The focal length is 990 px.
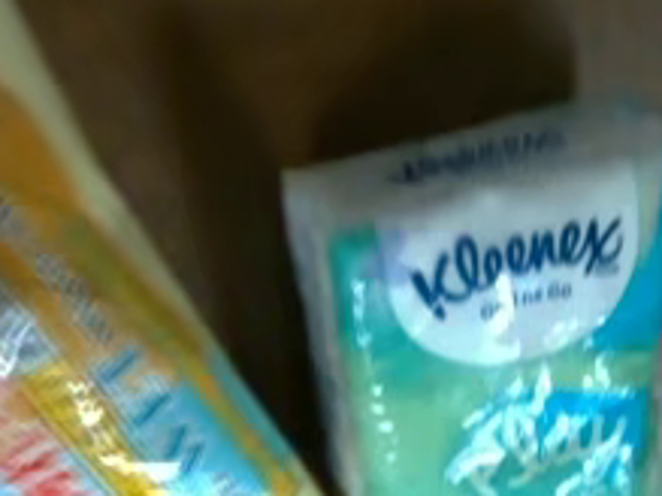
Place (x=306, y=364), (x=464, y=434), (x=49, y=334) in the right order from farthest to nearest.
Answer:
(x=306, y=364) > (x=464, y=434) > (x=49, y=334)

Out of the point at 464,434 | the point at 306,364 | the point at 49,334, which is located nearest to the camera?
the point at 49,334

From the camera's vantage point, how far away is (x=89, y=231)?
129mm

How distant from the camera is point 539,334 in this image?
134 mm

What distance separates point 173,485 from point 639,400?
6.9cm

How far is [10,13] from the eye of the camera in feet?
0.429

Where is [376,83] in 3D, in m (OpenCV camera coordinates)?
(0.007, -0.024, 0.149)

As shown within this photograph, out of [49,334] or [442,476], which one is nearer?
[49,334]

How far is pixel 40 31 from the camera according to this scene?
13.5 centimetres

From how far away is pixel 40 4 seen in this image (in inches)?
5.25

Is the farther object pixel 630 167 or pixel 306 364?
pixel 306 364

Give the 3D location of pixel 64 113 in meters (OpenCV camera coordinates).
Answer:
(-0.035, -0.018, 0.136)

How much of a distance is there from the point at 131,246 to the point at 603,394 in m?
0.071

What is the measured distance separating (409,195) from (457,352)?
23 mm

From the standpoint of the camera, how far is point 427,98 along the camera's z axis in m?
0.152

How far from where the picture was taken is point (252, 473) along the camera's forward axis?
0.462 ft

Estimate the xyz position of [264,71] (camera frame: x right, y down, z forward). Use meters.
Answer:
(-0.009, -0.025, 0.144)

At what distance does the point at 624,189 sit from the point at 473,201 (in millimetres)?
21

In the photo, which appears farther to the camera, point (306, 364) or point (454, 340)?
point (306, 364)

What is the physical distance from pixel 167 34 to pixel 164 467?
59mm

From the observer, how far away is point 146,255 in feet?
0.460

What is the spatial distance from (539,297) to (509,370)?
12 mm

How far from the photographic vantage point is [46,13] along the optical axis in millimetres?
134
